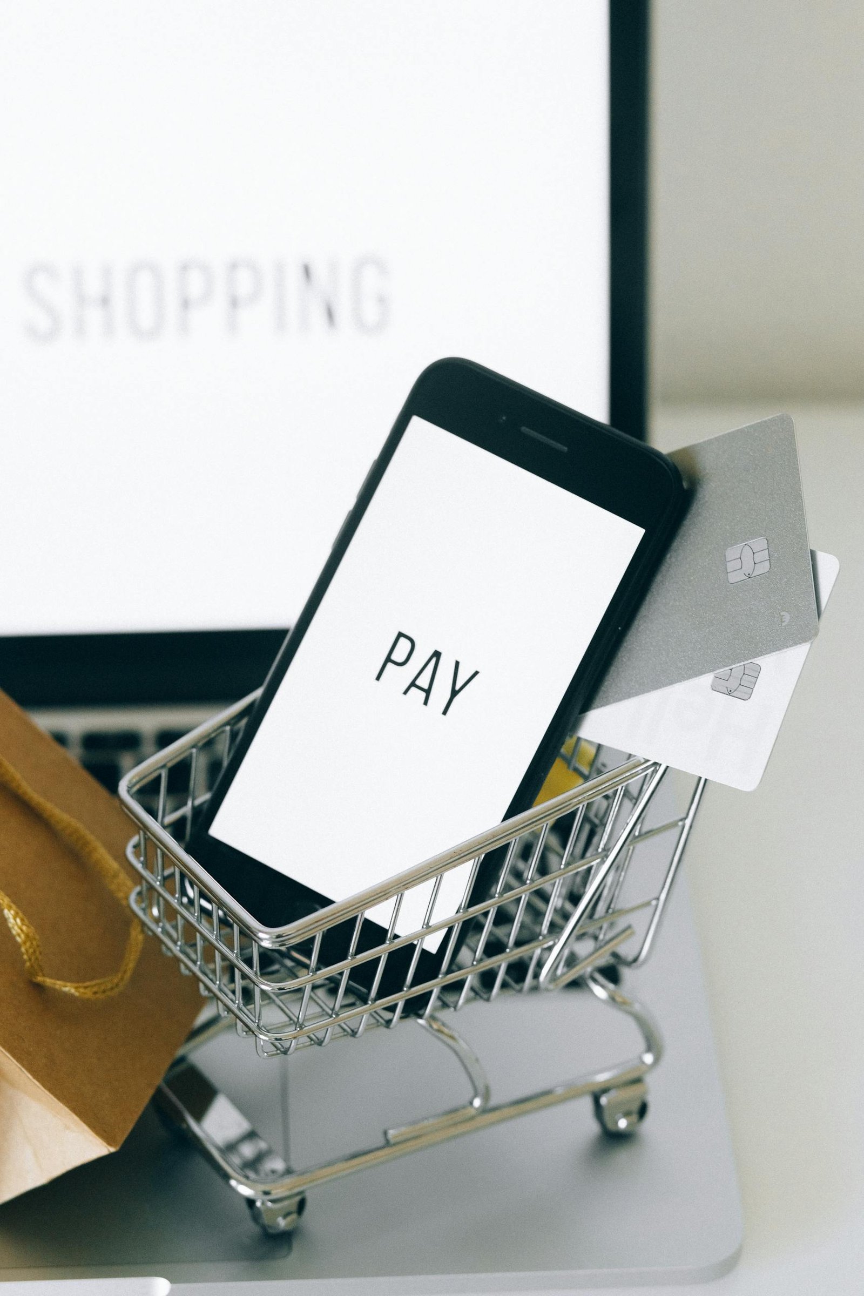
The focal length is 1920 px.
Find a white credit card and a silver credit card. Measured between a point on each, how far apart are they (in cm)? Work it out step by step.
White credit card: at (713, 710), depth ≈ 44.6 cm
Silver credit card: at (724, 567), depth ≈ 45.4 cm
Gap in the image plane ≈ 3.4 cm
Depth gap = 45.4 − 44.6 = 0.8 cm
Distance = √(gap in the image plane² + depth gap²) = √(3.4² + 0.8²) = 3.5 cm
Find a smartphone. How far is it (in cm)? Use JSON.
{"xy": [438, 655], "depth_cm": 48.0}
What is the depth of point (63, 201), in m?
0.60
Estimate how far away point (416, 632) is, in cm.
48.3
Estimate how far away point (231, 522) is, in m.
0.62
